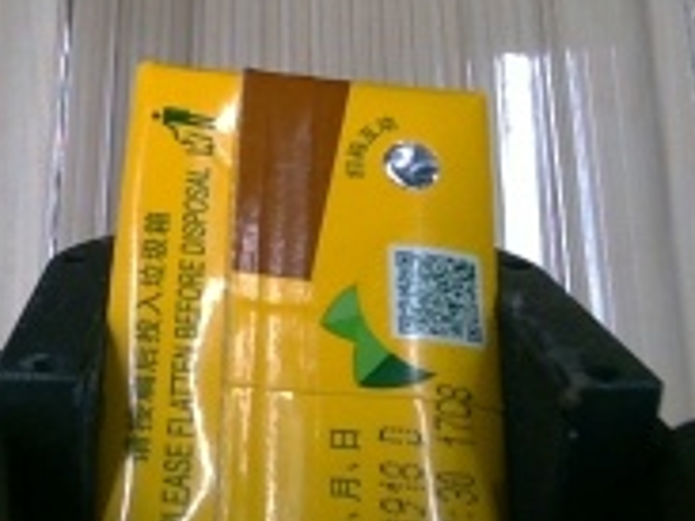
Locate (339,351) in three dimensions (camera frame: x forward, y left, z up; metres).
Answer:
(0.070, 0.001, -0.008)

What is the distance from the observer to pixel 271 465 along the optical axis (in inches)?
2.65

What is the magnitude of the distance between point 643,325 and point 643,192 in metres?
0.04

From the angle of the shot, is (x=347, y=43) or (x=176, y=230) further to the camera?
(x=347, y=43)

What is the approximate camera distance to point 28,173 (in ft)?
0.84

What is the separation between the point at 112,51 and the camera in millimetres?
271

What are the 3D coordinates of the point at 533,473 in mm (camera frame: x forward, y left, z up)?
(69, -14, -17)

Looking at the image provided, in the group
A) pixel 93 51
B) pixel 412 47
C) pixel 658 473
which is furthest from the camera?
pixel 412 47

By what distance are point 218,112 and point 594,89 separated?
24.4cm

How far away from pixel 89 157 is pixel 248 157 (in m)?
0.20

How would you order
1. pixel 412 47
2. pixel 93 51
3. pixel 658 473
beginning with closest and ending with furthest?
pixel 658 473 < pixel 93 51 < pixel 412 47

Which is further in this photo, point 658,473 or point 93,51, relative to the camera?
point 93,51

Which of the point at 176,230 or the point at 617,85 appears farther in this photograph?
the point at 617,85

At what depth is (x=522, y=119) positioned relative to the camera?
0.29 meters

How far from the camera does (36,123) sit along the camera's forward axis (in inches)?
10.24

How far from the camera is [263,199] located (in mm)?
74

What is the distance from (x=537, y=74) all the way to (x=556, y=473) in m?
0.25

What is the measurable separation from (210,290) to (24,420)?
19 millimetres

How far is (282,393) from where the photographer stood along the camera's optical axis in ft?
0.23

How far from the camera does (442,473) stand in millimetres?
69

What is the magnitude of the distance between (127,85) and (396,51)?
0.305 feet

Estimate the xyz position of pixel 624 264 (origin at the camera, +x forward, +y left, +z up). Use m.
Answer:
(0.284, -0.087, -0.001)

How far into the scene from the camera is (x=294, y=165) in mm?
75
